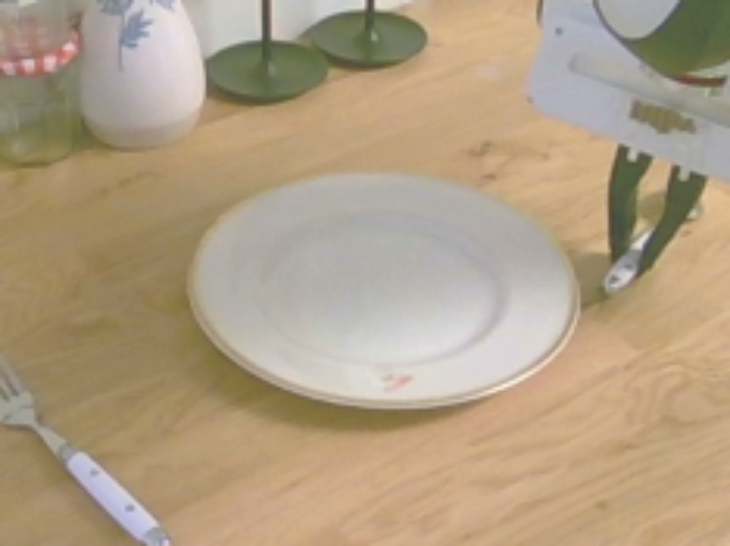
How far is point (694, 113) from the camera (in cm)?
74.6
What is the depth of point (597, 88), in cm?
77.9
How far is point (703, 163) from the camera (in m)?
0.758
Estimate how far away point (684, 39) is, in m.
0.565
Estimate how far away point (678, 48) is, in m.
0.571
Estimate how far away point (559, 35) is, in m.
0.777
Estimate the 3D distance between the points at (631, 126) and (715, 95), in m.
0.060
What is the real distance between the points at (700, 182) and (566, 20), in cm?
13.3
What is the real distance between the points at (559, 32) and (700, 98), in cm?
9.6
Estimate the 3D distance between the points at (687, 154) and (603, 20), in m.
0.195
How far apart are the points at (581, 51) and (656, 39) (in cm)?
20.6
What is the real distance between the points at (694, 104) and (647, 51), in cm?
18.1
